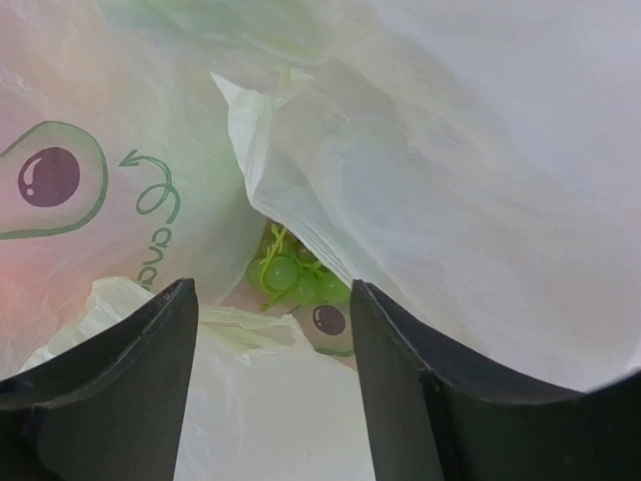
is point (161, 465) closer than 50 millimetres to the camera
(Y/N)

N

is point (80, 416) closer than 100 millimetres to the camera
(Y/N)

Y

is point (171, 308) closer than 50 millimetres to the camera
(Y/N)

N

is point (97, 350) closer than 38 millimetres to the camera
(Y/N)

N

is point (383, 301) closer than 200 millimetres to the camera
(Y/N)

Y

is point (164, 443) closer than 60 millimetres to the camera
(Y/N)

N

